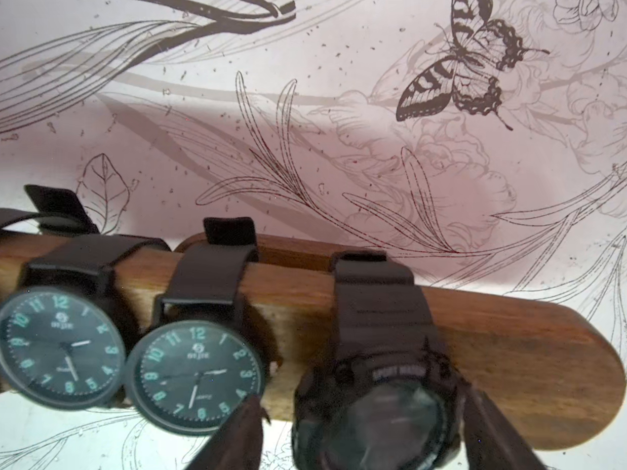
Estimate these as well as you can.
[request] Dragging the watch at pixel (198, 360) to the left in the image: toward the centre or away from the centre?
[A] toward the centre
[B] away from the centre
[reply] B
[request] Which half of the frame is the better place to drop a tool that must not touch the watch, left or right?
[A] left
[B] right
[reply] B
